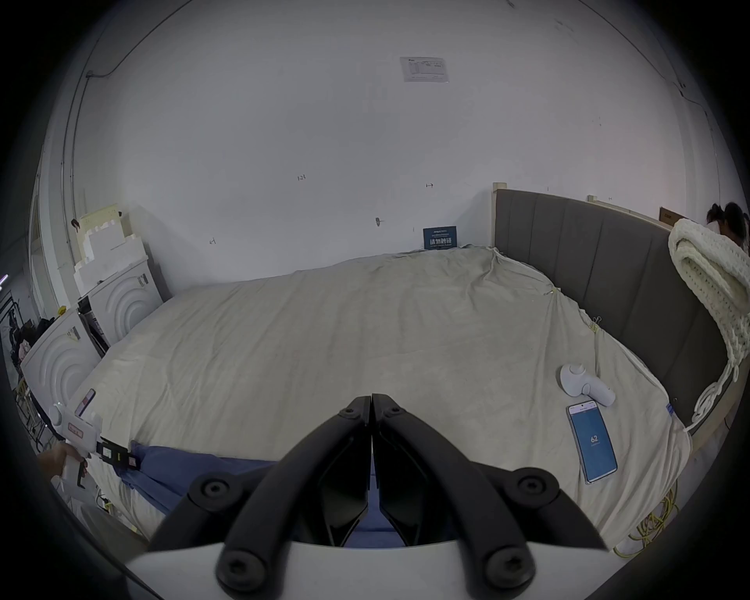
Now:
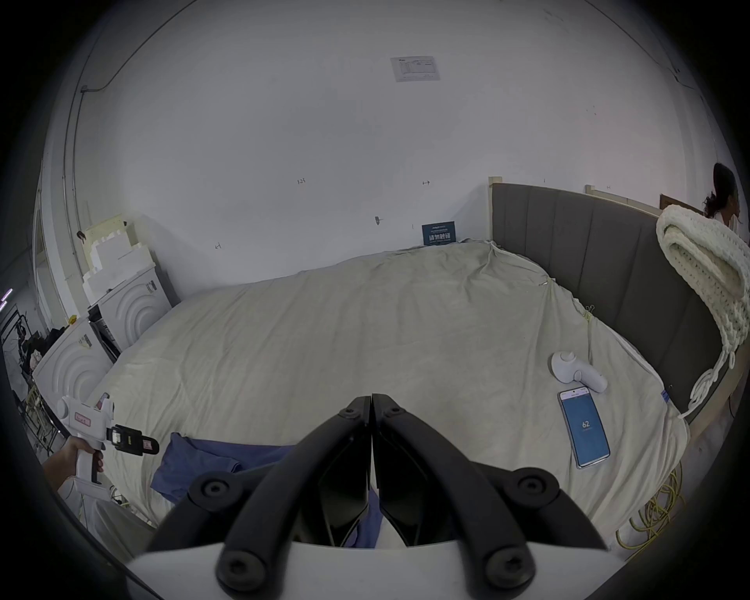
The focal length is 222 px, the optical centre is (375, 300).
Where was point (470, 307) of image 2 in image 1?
[475, 315]
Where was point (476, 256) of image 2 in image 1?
[479, 263]
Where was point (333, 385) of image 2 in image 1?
[330, 395]
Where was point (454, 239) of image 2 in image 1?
[455, 244]
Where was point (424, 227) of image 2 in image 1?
[425, 231]
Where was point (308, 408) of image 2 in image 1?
[302, 419]
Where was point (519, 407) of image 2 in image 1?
[528, 421]
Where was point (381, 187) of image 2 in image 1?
[384, 188]
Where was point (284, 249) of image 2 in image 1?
[280, 247]
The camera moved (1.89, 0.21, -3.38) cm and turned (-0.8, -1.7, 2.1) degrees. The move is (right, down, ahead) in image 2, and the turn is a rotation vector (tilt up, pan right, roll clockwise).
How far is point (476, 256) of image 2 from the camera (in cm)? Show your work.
In image 1: (479, 263)
Lens distortion: too large to triangulate
Depth by eye ≈ 83.5 cm
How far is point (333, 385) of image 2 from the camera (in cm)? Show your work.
In image 1: (330, 395)
Lens distortion: small
Without the rotation = (330, 395) rotated by (0.8, 1.7, -2.1) degrees = (340, 392)
Shift in x = 340 - 333 = 7 px, too small to triangulate
Depth by eye ≈ 43.6 cm
